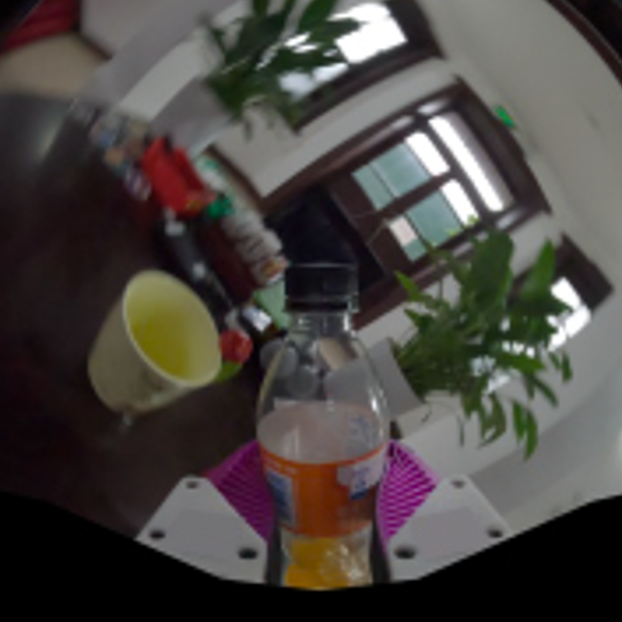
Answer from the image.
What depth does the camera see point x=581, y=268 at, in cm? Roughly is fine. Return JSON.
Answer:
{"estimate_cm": 265}
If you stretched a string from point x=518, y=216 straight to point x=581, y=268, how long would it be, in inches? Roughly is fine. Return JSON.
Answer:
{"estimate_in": 44}
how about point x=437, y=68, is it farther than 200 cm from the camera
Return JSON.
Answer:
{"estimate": true}
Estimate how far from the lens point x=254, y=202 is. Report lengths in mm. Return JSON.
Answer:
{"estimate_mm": 3631}
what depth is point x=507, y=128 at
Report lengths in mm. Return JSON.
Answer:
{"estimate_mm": 2462}
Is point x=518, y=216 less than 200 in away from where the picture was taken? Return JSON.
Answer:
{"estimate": true}
